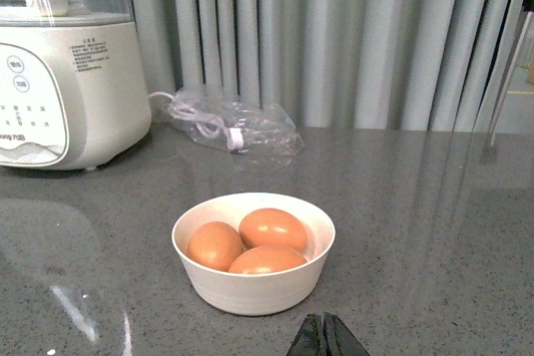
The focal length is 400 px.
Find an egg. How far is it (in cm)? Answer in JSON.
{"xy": [264, 226], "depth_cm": 31.6}
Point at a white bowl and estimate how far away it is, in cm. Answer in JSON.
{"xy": [264, 294], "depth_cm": 25.8}
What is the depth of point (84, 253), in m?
0.350
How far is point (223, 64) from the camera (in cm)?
65.4
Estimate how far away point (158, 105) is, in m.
0.680
